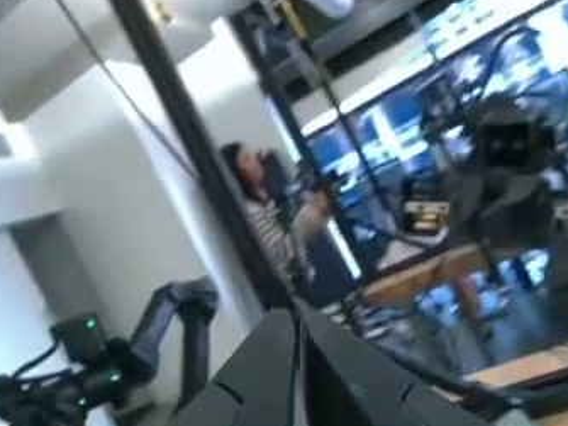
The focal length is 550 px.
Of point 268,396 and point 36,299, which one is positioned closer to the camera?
point 268,396

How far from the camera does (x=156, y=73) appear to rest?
722 mm

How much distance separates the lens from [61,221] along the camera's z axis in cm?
427.8

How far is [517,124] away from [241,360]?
1.541ft

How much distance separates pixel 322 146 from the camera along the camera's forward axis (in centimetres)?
398.3

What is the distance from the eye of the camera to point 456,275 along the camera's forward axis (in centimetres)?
160.6

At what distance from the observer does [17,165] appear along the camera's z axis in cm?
410.2

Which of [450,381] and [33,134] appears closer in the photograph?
[450,381]

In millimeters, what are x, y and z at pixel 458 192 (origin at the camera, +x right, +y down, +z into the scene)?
(151, -17, 488)

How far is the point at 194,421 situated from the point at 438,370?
72.6 centimetres

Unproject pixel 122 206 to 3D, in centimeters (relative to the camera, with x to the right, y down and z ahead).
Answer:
(-122.6, -5.0, 413.0)

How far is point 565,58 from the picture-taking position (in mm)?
3913

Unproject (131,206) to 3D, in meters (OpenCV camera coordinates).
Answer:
(-1.156, -0.049, 4.115)

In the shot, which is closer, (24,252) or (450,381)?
(450,381)

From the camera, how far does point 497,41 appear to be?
3999 mm

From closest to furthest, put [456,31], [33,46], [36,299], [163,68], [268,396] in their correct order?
[268,396] → [163,68] → [33,46] → [36,299] → [456,31]

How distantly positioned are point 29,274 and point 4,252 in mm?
285

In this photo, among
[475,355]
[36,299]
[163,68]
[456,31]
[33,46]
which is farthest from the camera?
[456,31]

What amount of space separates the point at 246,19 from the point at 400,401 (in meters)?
2.262

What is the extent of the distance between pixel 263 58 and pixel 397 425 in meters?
2.268

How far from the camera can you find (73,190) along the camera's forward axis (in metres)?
4.204

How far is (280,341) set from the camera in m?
0.086

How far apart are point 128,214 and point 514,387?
3.711 m
